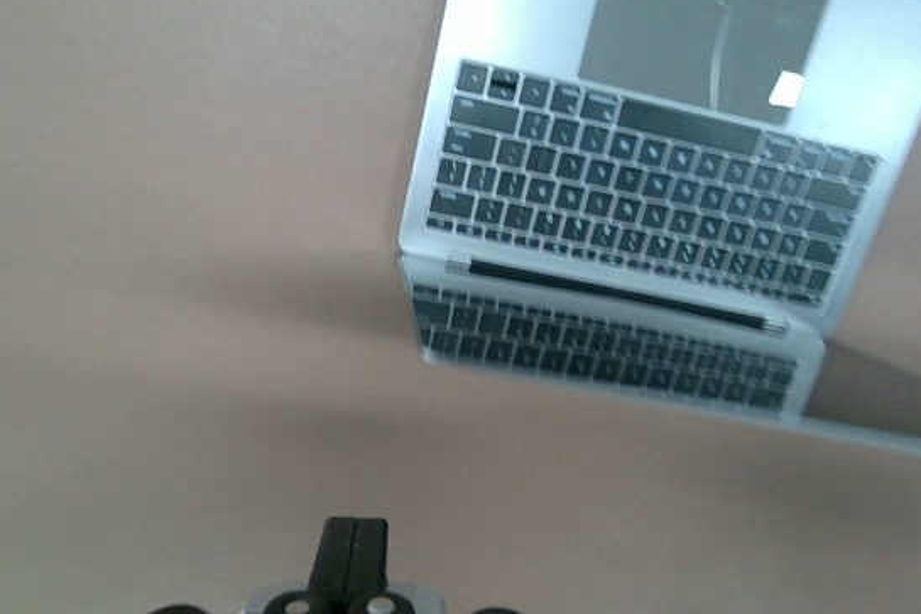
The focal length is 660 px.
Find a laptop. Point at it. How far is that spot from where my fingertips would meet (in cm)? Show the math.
Where the fingertips would meet: at (354, 558), depth: about 16.4 cm
Laptop: at (670, 126), depth: about 39.6 cm
Ahead = object depth - fingertip depth = 39.6 - 16.4 = 23.2 cm
Right of the fingertips: about 17.7 cm
Down from the fingertips: about -17.4 cm
Total distance = sqrt(ahead^2 + right^2 + down^2) = sqrt(23.2^2 + 17.7^2 + (-17.4)^2) = 34.0 cm
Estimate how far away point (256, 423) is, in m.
0.45
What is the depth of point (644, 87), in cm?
38.9
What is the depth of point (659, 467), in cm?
47.0
